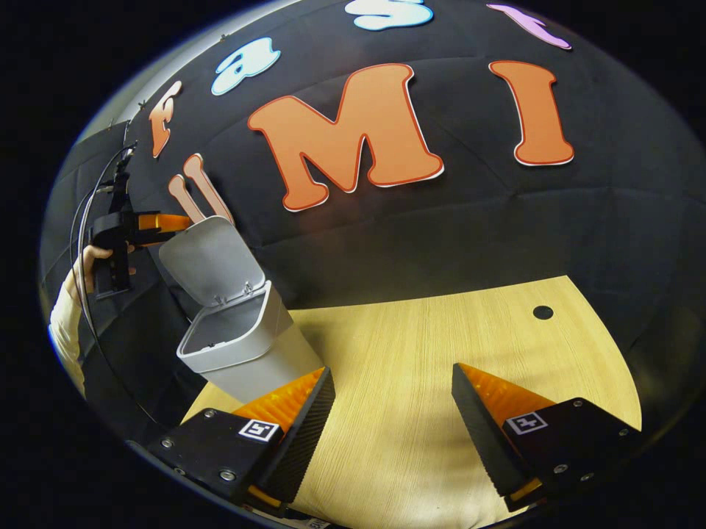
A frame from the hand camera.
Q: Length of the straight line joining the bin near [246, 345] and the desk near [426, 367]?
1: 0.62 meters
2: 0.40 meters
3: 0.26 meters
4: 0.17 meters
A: 2
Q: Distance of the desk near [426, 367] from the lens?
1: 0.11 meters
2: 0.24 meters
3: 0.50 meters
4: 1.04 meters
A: 3
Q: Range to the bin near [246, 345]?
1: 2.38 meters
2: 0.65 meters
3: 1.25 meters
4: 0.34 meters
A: 4
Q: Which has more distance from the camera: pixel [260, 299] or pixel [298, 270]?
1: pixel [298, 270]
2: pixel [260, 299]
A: 1
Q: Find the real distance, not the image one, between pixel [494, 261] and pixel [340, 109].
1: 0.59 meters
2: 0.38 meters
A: 1
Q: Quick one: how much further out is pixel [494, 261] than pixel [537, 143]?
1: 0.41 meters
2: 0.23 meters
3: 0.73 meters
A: 2
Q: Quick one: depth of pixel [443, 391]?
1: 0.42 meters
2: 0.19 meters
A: 1
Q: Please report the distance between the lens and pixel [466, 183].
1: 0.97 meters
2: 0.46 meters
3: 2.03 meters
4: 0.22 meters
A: 2
